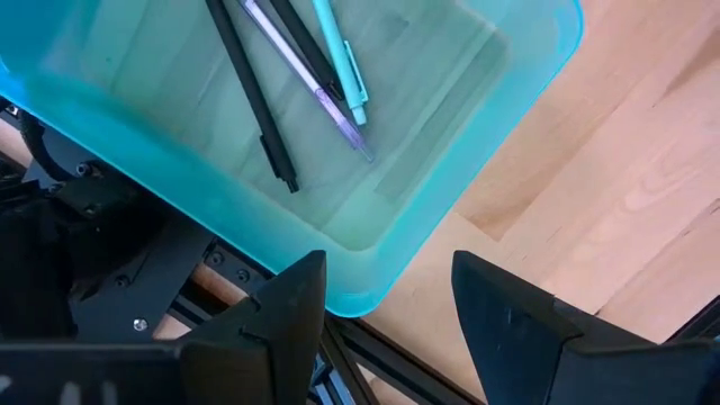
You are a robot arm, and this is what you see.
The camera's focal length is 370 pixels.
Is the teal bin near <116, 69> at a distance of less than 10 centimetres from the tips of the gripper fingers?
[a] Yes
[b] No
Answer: b
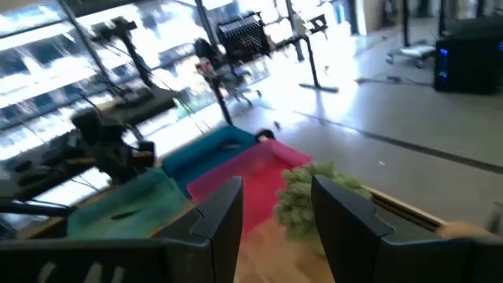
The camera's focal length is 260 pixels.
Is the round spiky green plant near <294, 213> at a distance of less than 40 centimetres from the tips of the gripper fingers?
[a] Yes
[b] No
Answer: a
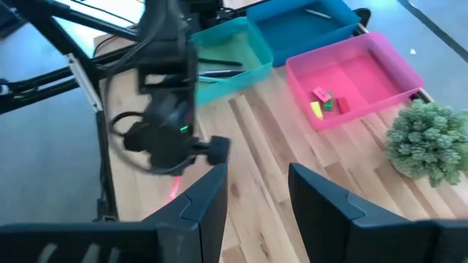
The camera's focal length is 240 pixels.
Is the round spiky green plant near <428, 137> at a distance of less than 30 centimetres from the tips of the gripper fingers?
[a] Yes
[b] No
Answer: b
